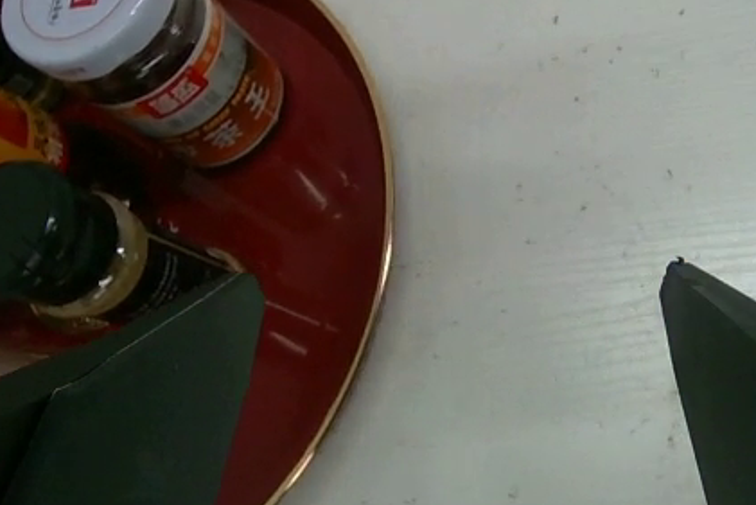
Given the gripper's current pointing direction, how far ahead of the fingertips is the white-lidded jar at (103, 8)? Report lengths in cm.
11.6 cm
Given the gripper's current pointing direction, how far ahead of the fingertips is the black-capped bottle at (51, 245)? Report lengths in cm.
3.4 cm
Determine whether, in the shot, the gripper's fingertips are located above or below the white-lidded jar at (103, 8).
below
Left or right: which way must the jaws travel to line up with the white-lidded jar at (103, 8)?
left
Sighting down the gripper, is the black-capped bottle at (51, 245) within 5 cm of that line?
nope
